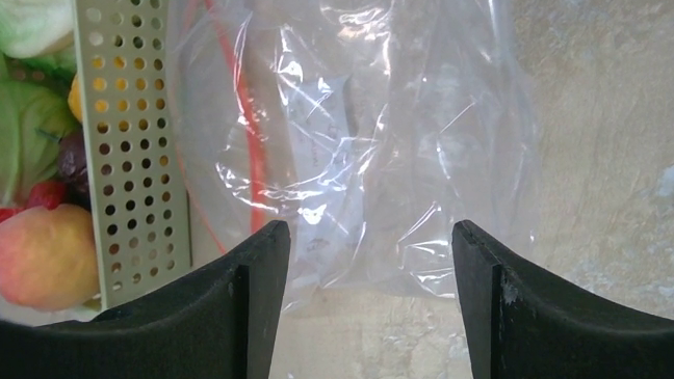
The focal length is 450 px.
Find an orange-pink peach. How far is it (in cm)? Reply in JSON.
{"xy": [40, 243], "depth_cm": 29.5}
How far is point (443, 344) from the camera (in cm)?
28.0
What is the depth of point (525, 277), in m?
0.094
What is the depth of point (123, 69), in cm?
31.1
